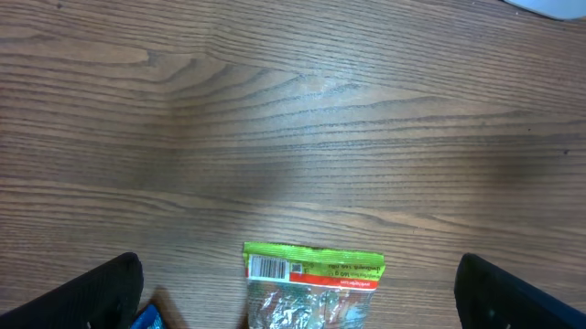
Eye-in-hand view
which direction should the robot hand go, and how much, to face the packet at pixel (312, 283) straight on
19 millimeters to the right, 170 millimeters down
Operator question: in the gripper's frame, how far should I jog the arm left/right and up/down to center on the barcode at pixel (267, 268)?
26 millimeters to the left, 149 millimeters down
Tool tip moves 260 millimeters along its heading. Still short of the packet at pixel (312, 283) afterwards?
No
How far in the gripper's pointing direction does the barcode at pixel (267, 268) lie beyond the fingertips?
149 millimeters
